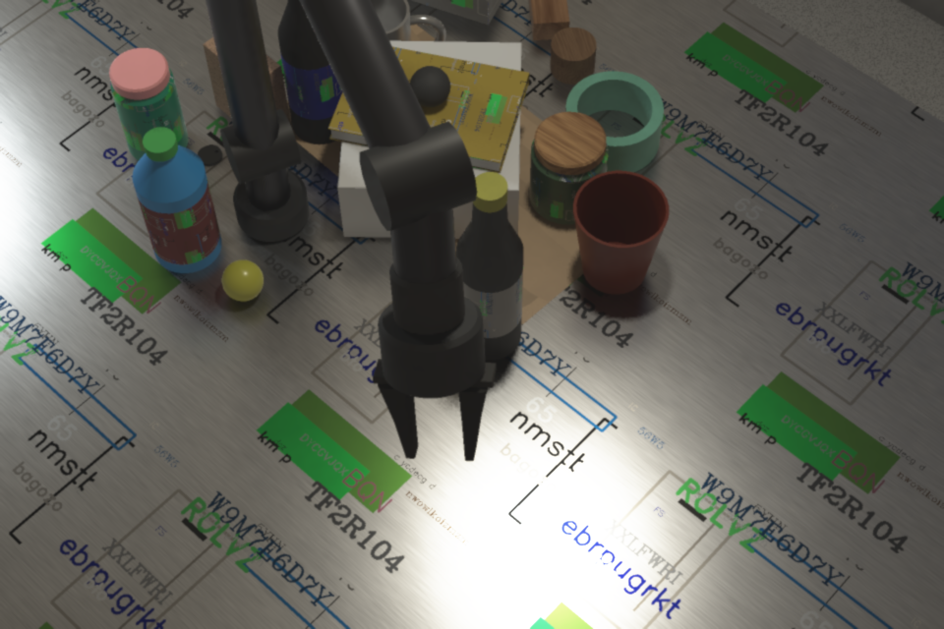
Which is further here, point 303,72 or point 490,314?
point 303,72

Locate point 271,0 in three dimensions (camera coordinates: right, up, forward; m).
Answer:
(-0.221, 0.346, 1.784)

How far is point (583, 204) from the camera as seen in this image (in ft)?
5.02

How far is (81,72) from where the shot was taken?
172.9cm

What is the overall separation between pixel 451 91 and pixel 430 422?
330 millimetres

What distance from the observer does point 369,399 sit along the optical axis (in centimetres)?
150.6

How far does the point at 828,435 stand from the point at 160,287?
0.65 meters

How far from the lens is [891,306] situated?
1557 millimetres

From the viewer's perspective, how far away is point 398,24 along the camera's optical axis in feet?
5.63

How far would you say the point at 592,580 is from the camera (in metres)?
1.41

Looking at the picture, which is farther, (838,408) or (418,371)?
(838,408)

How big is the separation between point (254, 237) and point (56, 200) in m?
0.21

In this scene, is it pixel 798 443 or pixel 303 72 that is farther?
pixel 303 72

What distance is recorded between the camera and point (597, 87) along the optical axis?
165.9 cm

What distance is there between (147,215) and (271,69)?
201 mm

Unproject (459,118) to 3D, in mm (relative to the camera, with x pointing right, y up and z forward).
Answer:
(-12, 190, 1563)

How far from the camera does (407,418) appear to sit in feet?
3.80
